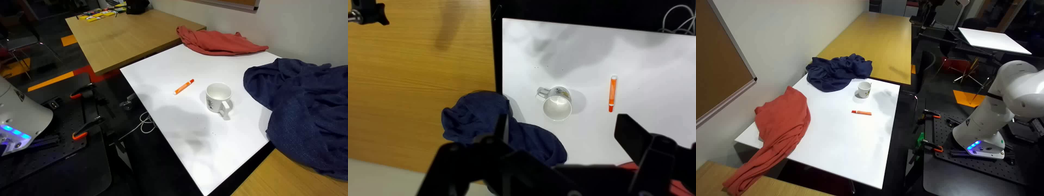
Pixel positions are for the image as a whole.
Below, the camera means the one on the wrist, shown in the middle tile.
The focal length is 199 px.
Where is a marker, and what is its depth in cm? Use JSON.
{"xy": [612, 92], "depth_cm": 65.3}
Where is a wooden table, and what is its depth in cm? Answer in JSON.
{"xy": [415, 67], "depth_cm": 79.8}
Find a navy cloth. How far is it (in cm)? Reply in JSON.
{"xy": [475, 114], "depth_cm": 69.9}
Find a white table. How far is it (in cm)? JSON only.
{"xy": [660, 90], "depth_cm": 63.0}
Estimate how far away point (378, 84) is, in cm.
88.9
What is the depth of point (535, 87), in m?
0.716
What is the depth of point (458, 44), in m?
0.707
